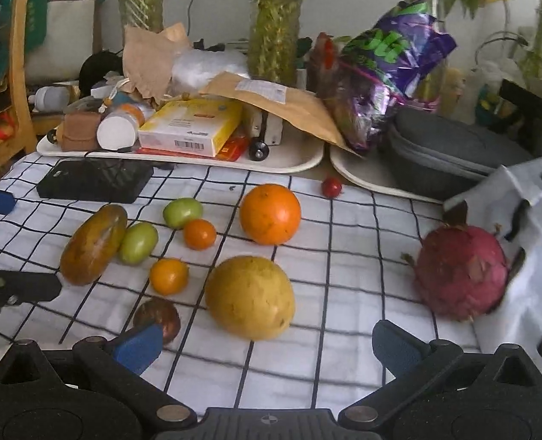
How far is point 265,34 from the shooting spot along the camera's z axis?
0.41 meters

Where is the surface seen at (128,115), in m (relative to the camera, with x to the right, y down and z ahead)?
(-0.181, -0.137, 0.368)

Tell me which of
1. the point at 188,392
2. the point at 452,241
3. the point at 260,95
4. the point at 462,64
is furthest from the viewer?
the point at 462,64

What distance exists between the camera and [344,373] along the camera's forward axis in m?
0.19

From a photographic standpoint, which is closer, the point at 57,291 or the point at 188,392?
the point at 57,291

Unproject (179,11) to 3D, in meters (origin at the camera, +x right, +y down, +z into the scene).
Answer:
(-0.294, -0.688, 0.854)

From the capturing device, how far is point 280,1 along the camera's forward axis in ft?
1.22

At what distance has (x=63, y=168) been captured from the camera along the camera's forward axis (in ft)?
1.14

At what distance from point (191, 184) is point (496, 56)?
0.95 metres

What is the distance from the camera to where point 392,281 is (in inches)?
10.00

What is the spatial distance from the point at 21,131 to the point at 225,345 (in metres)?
0.85

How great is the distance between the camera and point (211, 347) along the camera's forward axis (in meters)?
0.20

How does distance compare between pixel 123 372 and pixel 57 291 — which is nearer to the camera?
pixel 123 372

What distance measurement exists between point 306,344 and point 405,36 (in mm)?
353

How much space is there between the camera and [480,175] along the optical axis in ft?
0.92

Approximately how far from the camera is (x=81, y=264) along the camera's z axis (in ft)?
0.69

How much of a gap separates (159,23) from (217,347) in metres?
0.52
